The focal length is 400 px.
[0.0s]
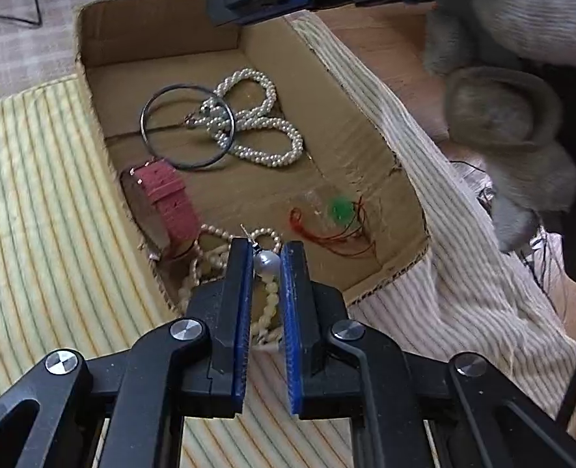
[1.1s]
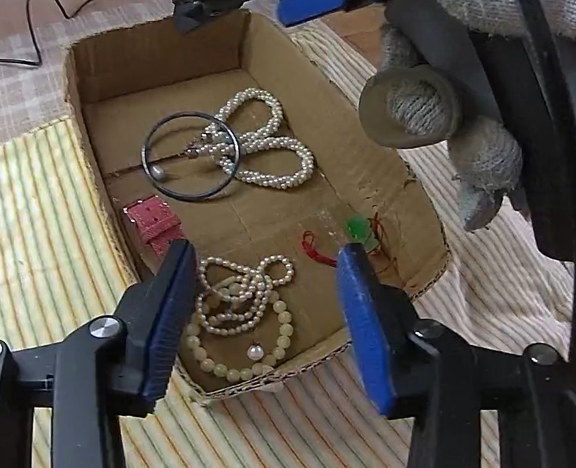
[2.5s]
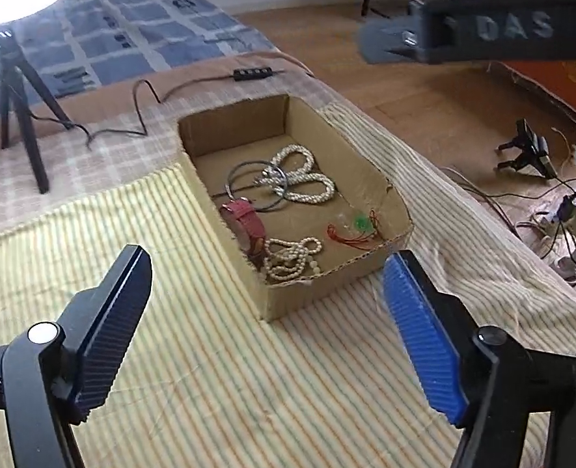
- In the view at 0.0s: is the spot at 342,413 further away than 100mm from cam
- No.
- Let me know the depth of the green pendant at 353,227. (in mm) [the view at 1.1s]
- It's about 278mm away.
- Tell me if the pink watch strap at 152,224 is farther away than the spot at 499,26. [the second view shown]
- Yes.
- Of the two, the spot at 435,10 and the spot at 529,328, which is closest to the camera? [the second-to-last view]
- The spot at 435,10 is the nearer one.
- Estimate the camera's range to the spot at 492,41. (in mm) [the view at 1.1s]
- Close to 101mm.
